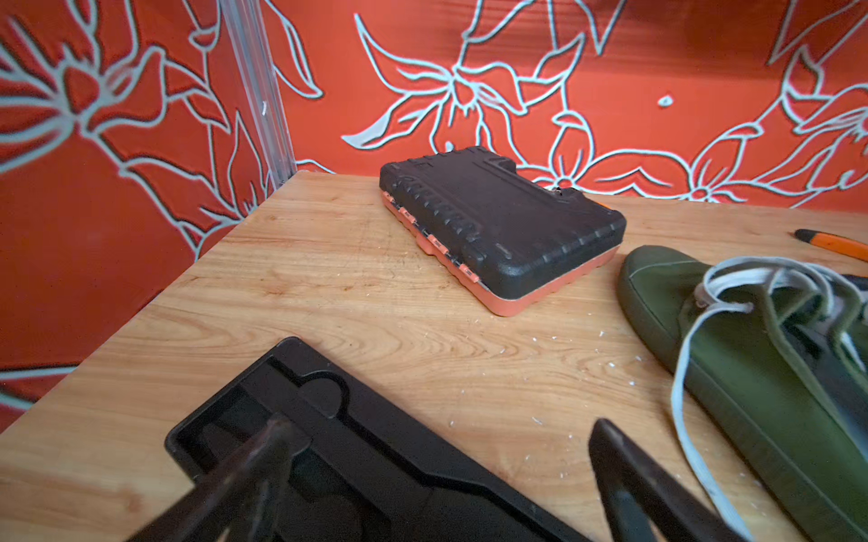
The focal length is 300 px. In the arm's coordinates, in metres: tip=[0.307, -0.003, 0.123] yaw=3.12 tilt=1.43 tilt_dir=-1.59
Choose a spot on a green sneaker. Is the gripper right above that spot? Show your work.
Green sneaker: pixel (770, 364)
Going straight down, the gripper lands at: (433, 533)
Error right in the picture ≈ 0.209 m
Error up in the picture ≈ 0.074 m
Picture right, in the arm's axes = (cos(yaw), sin(yaw)) = (cos(3.12), sin(3.12)) = (-1.000, 0.022)
Picture up, in the arm's axes = (-sin(yaw), cos(yaw)) = (-0.022, -1.000)
Move = error right * picture right + error up * picture up = 0.209 * (-1.000, 0.022) + 0.074 * (-0.022, -1.000) = (-0.211, -0.069) m
New position = tip + move = (0.307, -0.003) + (-0.211, -0.069) = (0.096, -0.072) m
Length of the move = sqrt((-0.211)^2 + (-0.069)^2) = 0.222 m
Lined up (within 0.02 m)? 0.222 >= 0.02, so no
